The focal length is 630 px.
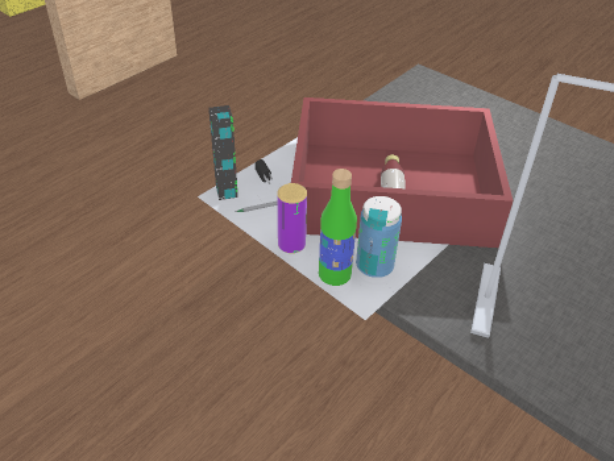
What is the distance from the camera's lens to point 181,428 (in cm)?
167.9

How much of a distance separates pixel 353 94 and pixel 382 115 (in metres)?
1.54

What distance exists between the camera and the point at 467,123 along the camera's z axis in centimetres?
135.3

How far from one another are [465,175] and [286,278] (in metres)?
0.85

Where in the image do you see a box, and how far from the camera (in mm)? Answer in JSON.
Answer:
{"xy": [223, 152], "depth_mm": 1207}

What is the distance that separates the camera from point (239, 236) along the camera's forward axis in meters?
2.18

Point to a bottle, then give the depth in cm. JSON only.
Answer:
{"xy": [337, 232], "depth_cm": 104.1}

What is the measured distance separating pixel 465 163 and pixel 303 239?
44.8 centimetres

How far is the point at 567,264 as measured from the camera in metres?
1.18

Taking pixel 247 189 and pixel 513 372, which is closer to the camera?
pixel 513 372

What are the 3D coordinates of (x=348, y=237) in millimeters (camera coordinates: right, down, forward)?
(69, 12, 1055)

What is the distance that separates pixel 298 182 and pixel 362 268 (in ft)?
0.64

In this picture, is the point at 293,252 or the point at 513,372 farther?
the point at 293,252

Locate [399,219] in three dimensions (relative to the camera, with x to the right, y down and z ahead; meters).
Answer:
(0.158, -0.019, 1.076)

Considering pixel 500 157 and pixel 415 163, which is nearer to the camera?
pixel 500 157

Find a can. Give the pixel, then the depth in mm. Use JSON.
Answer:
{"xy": [291, 217], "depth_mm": 1118}

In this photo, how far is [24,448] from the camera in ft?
5.36

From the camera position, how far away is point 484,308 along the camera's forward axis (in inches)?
42.84

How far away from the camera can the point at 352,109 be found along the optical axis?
4.437 ft

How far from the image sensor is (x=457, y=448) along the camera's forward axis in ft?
5.43
